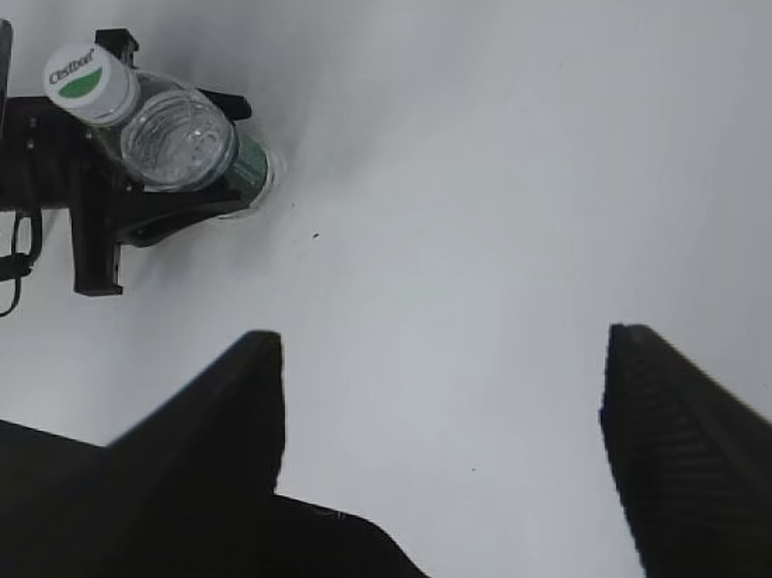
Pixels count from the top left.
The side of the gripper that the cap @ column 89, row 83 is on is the left.
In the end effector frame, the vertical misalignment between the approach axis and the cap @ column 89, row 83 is 0.3 inches up.
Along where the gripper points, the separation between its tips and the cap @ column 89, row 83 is 8.4 inches.
